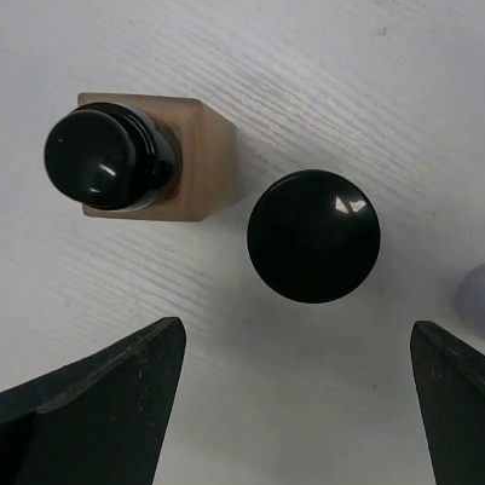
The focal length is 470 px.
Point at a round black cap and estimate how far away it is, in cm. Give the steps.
Position in the image: (312, 232)
Opposite edges: (313, 169), (313, 302)
Apparent span = 302 - 169 = 133 px
Real span ≈ 4.3 cm
Depth = focal length · real span / apparent span = 470 · 4.3 / 133 = 15.2 cm
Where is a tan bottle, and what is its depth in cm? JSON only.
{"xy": [132, 156], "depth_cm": 8.9}
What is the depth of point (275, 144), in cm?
17.9
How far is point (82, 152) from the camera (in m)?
0.088
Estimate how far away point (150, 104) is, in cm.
10.9
